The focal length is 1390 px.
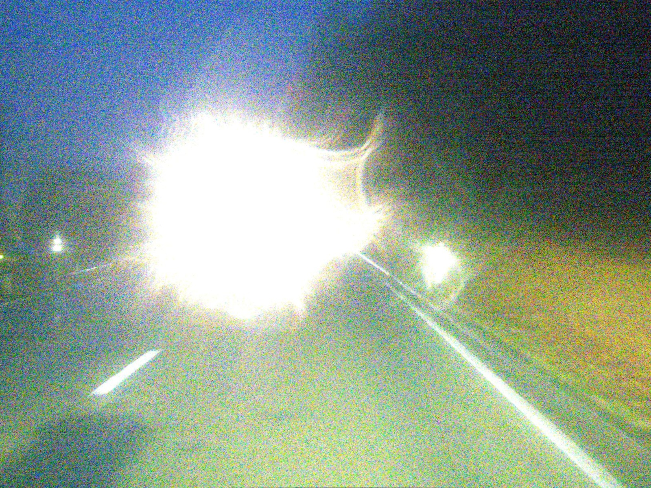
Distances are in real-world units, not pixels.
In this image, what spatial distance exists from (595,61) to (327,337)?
58.2 feet

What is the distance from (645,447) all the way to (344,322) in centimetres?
1190

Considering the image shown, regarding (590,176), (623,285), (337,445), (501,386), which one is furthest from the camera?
(590,176)

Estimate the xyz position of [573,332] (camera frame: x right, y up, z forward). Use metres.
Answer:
(2.96, -1.05, 16.57)

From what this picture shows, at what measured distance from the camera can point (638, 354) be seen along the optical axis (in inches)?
552

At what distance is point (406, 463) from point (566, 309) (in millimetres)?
11157

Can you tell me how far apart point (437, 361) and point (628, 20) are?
15490 mm

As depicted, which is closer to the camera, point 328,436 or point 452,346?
point 328,436

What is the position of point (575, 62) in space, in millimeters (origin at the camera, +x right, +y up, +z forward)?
(6364, 4600, 35366)

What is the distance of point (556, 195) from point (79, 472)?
29.3 metres

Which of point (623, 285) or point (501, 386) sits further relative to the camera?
point (623, 285)

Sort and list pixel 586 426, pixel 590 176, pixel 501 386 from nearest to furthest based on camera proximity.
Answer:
pixel 586 426 → pixel 501 386 → pixel 590 176

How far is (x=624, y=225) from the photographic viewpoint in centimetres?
2368

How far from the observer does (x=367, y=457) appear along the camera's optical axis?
910 cm

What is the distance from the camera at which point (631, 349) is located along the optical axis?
566 inches

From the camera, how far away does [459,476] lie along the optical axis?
27.9 feet

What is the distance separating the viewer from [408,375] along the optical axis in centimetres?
1392

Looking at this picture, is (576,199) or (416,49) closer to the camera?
(576,199)

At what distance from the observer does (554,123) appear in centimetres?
4086

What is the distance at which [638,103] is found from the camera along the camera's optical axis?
27910 mm

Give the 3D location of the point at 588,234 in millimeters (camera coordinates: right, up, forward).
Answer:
(4786, 172, 25276)

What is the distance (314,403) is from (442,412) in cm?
108

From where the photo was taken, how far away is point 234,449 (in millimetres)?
9298
